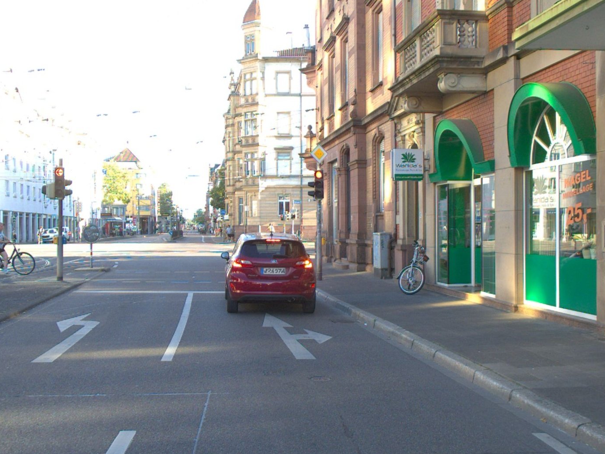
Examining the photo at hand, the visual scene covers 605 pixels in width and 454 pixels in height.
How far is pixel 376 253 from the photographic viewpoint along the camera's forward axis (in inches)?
821

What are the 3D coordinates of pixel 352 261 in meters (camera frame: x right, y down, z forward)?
(1.74, 1.13, 24.61)

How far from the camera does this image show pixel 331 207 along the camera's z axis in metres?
28.9

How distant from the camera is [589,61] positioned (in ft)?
33.4

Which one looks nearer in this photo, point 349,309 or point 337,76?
point 349,309

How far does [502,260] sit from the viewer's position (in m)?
12.9

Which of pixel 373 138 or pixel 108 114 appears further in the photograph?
pixel 108 114

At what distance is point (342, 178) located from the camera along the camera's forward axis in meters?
26.4

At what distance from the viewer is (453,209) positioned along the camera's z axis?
52.2 ft

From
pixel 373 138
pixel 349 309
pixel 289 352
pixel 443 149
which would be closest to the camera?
pixel 289 352

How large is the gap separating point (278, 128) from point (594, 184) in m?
62.5

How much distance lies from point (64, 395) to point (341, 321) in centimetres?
663

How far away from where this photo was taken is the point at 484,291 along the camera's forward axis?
45.5ft

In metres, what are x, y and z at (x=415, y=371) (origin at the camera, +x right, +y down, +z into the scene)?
(1.27, 1.54, 7.94)

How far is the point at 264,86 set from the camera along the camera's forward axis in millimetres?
71536

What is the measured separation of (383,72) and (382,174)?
3.11 m

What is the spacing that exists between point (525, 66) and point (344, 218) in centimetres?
1457

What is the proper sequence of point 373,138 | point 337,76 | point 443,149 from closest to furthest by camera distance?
point 443,149
point 373,138
point 337,76

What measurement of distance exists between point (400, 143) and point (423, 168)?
2.83m

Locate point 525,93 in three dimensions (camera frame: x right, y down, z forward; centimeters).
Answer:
(354, -202, 1127)

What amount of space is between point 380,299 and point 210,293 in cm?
435

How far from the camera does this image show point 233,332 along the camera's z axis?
10.9m
